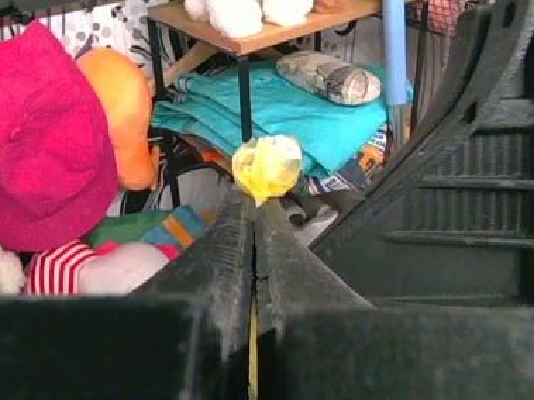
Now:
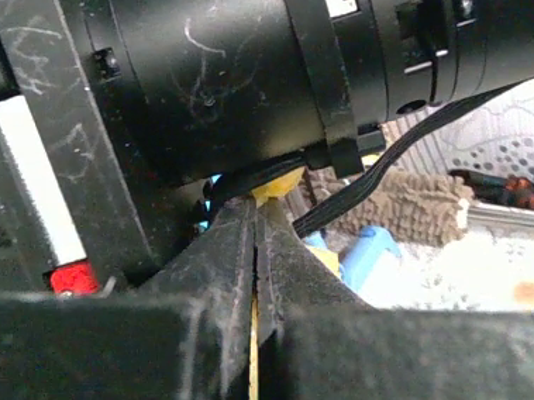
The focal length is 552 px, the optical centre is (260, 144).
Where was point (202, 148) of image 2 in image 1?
moved
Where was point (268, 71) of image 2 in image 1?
moved
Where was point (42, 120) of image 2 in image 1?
moved
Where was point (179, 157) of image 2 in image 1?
moved
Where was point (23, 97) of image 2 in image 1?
moved
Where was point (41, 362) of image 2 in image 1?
on the gripper
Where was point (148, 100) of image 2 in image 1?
moved
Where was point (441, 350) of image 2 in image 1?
on the gripper
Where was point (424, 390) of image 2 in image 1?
on the gripper
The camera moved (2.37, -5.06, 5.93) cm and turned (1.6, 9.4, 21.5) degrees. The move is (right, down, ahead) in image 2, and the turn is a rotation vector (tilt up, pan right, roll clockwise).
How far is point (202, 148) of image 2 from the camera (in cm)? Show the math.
In image 1: it moved, so can't triangulate
Depth ≈ 11.5 cm
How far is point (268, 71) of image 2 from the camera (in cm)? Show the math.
In image 1: it moved, so can't triangulate
Depth ≈ 10.7 cm
